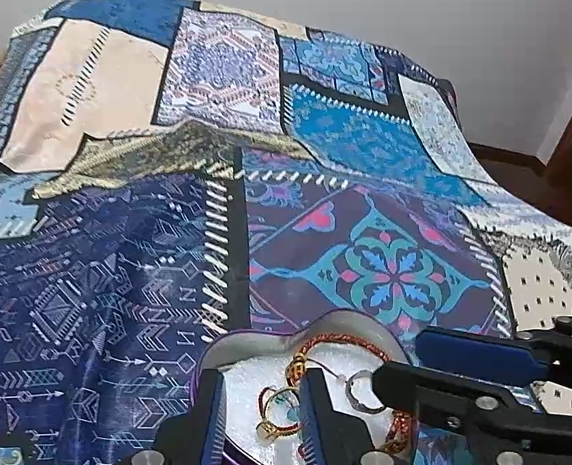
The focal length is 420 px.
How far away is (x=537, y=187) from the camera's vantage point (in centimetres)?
190.2

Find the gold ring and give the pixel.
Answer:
(267,431)

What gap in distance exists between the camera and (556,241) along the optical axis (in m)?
0.36

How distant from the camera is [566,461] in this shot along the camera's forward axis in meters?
0.07

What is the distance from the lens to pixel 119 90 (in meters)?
0.48

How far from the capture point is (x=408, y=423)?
0.522 feet

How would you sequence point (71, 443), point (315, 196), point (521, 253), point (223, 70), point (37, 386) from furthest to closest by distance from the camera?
point (223, 70)
point (521, 253)
point (315, 196)
point (37, 386)
point (71, 443)

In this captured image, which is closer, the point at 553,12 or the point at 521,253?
the point at 521,253

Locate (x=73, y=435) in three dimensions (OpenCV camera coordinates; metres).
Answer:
(-0.092, 0.086, 0.149)

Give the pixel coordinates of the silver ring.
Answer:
(358, 390)

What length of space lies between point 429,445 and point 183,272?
15.9cm

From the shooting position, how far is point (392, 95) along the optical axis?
685 mm

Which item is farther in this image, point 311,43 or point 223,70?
point 311,43

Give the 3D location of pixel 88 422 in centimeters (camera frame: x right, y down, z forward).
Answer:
(-8.6, 8.1, 15.4)

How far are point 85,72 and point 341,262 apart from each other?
41.9 centimetres

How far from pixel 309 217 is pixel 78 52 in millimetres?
414

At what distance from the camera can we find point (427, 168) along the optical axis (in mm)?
561

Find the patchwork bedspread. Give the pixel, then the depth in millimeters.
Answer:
[98, 274], 199 millimeters

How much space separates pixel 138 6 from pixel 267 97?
0.28 meters

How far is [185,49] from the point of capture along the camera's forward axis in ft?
1.91
